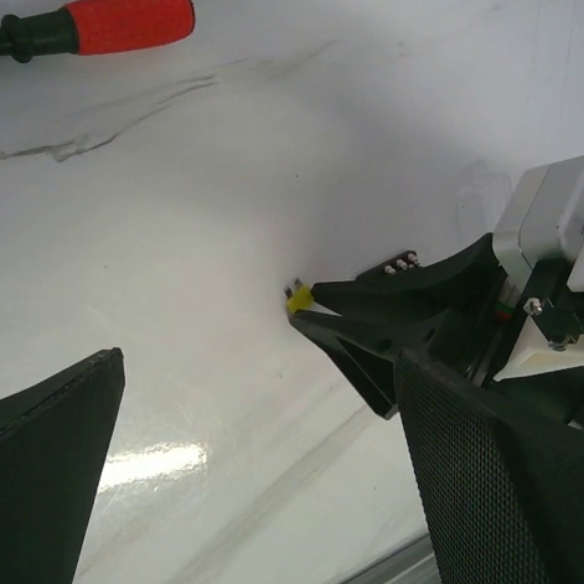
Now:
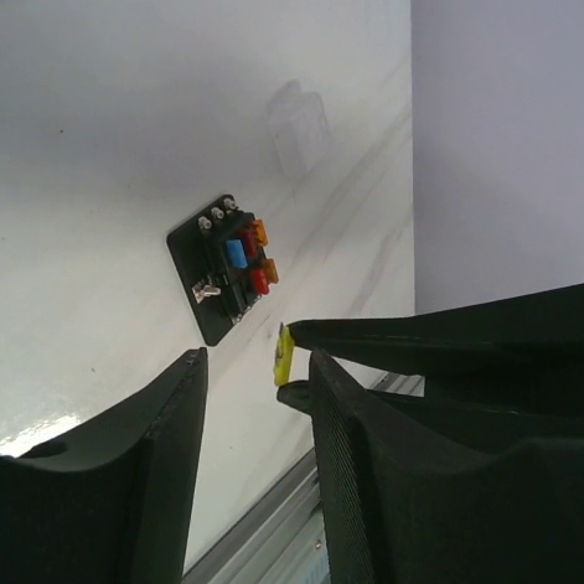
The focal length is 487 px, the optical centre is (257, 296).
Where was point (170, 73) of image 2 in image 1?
[383, 141]
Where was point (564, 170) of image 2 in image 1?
out of view
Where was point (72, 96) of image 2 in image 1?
[309, 150]
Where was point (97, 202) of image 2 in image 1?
[310, 236]
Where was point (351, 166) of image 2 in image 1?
hidden
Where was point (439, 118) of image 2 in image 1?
out of view
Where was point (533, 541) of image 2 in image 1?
on the gripper
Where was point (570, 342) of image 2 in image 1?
out of view
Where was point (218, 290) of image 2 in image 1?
hidden
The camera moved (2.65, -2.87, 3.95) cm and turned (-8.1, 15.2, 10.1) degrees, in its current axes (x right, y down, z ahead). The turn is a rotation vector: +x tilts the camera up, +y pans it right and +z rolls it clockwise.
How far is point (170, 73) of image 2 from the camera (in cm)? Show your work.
Match in image 1: (383, 141)
Lens distortion: small
With the camera's turn undone = (383, 141) rotated by (8.1, -15.2, -10.1) degrees = (219, 57)
Shift in x = 219 - 170 = 49 px
Pixels from centre = 219 - 257 = -38 px
Depth = (focal length · move right - pixels from centre · move ahead) / shift = (487 · 2.65 - (-38) · 3.95) / 49 = (1290.55 - (-150.1)) / 49 = 1440.65 / 49 = 29.4 cm
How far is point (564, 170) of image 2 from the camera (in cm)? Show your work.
Match in image 1: out of view, so can't triangulate
Depth by eye ≈ 64.1 cm
